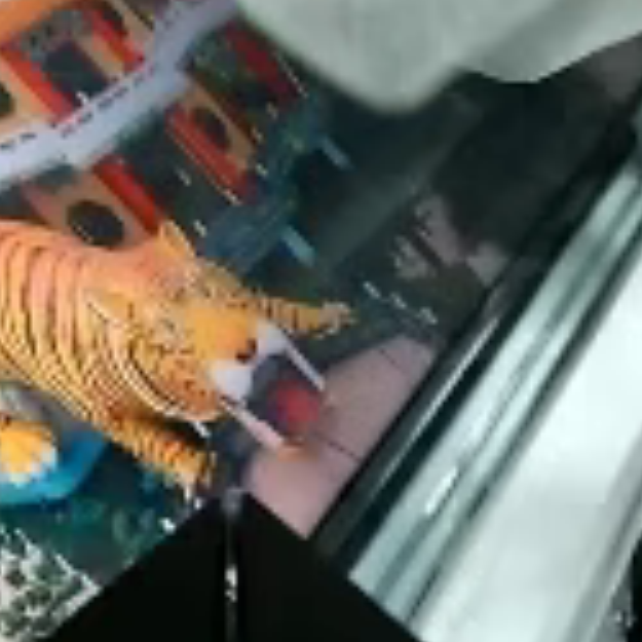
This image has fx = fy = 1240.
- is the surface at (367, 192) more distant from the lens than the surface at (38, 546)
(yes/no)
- Yes.
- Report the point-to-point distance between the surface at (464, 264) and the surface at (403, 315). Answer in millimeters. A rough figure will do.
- 69mm.
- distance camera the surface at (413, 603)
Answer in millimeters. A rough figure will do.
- 573mm.
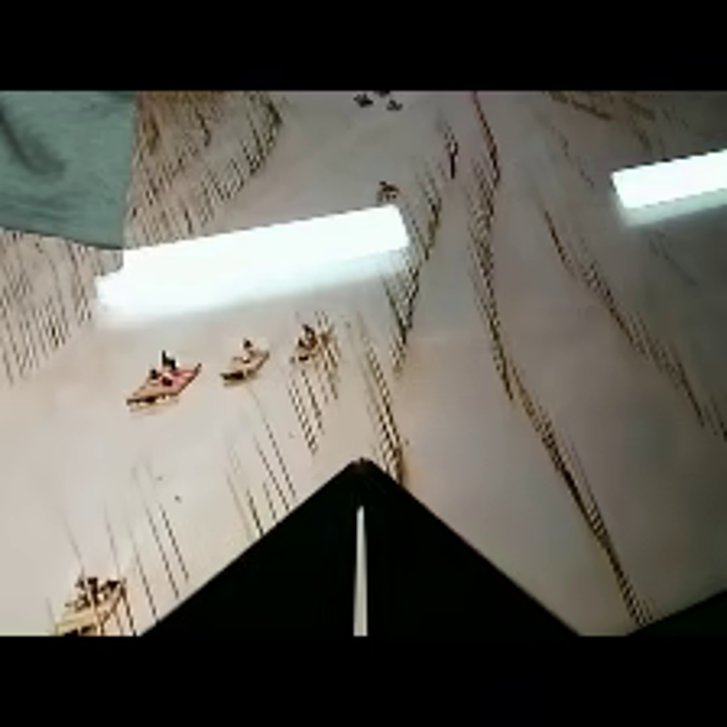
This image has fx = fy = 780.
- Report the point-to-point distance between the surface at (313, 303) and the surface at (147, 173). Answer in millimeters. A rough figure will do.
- 125mm.
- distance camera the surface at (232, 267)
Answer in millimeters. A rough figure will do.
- 457mm.
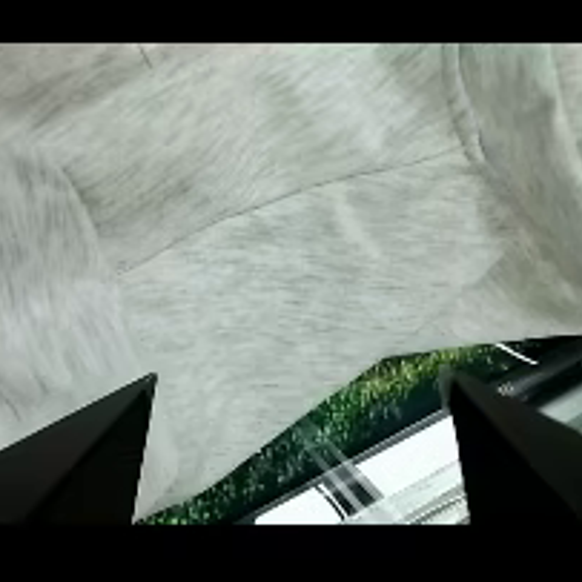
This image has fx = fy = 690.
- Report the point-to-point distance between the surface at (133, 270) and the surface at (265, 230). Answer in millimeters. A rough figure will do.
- 49mm.
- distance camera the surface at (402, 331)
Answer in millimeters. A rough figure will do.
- 268mm.
